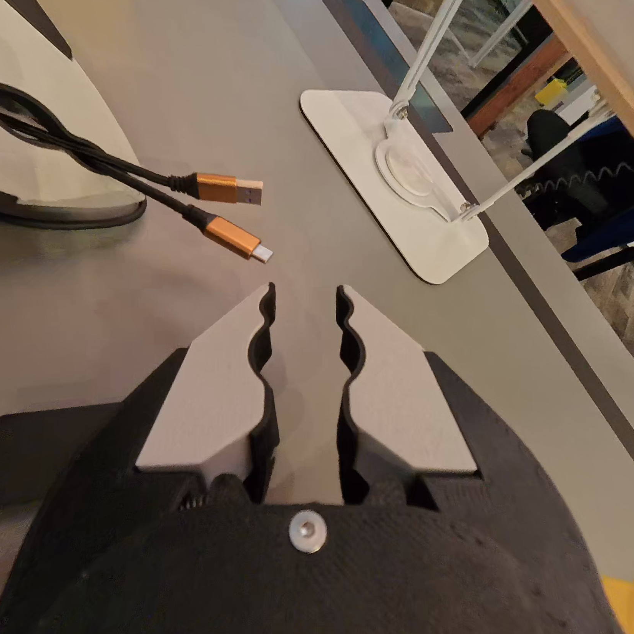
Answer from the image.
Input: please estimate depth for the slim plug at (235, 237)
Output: Approx. 12.5 centimeters
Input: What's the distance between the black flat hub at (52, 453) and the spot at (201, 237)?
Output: Approx. 12.8 centimeters
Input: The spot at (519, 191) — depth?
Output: Approx. 144.4 centimeters
